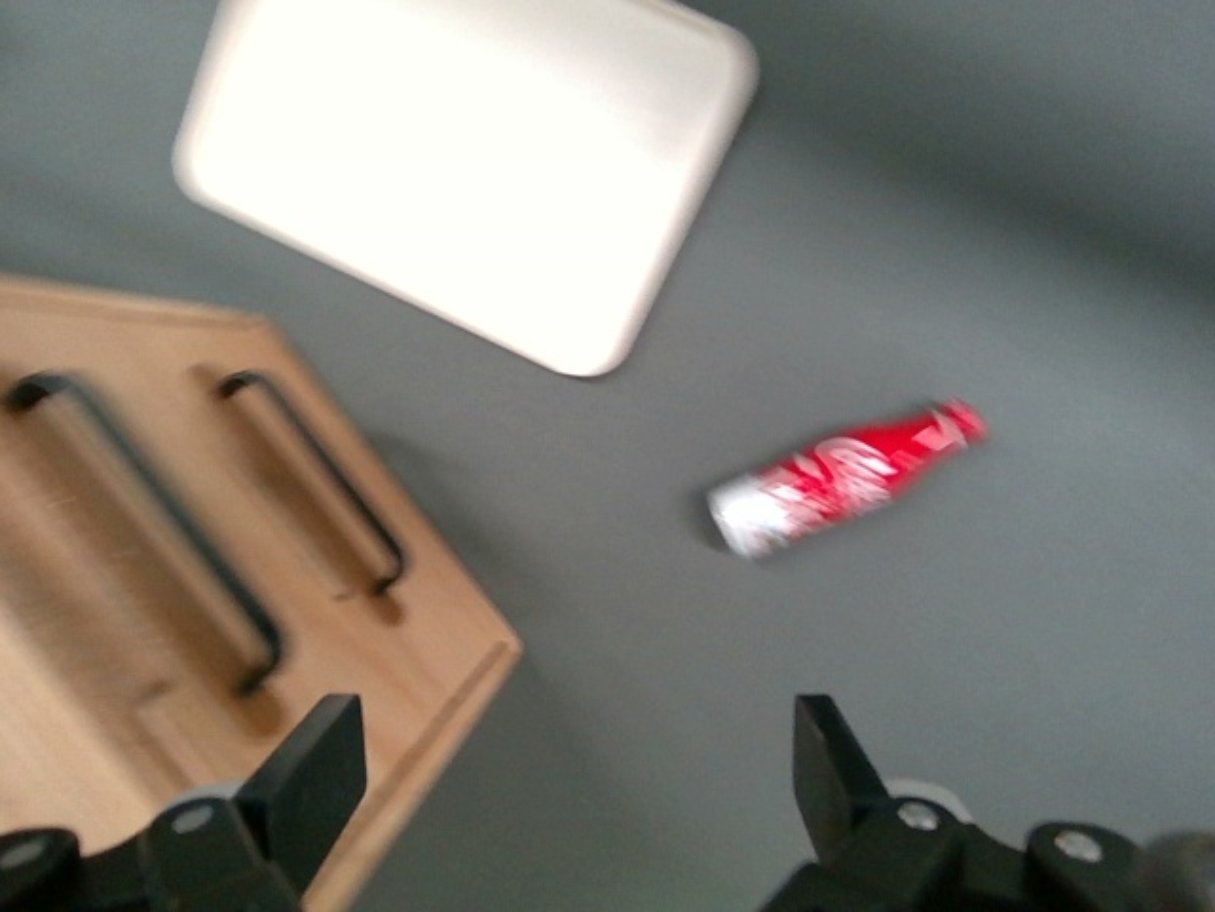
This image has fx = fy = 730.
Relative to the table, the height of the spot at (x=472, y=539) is 0 mm.
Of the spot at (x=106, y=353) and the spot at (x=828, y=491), the spot at (x=106, y=353) is higher.
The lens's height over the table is 551 mm.
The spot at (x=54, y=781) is 331 mm above the table.
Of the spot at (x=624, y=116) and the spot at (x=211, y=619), the spot at (x=211, y=619) is higher.
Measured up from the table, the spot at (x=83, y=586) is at 285 mm.
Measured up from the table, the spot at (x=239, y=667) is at 253 mm.
